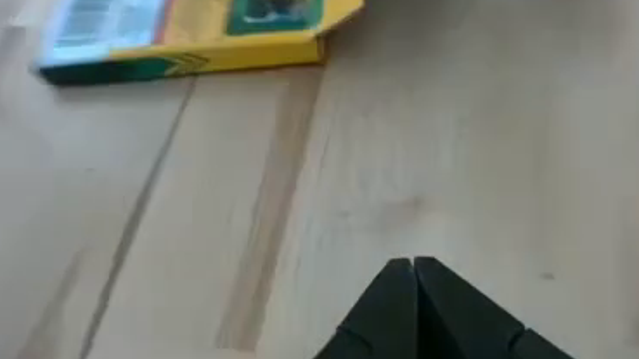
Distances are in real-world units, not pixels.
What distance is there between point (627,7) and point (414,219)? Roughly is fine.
11 cm
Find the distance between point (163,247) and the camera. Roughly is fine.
16 cm
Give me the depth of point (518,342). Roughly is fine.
7 cm
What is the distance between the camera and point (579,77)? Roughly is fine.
16 cm
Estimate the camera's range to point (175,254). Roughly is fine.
16 cm
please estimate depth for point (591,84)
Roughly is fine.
16 cm
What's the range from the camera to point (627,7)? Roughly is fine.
18 cm
